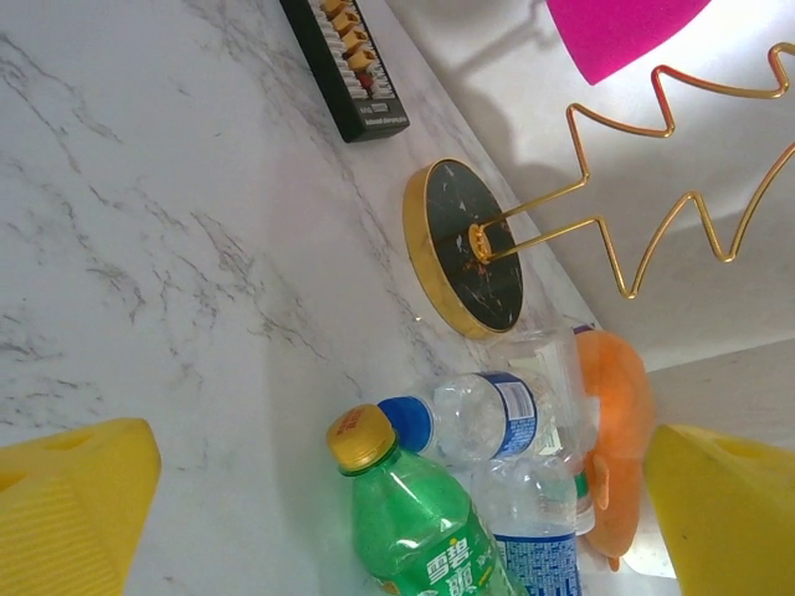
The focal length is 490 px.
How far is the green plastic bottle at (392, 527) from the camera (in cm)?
22.3
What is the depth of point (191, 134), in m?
0.24
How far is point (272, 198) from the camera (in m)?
0.27
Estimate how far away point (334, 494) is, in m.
0.24
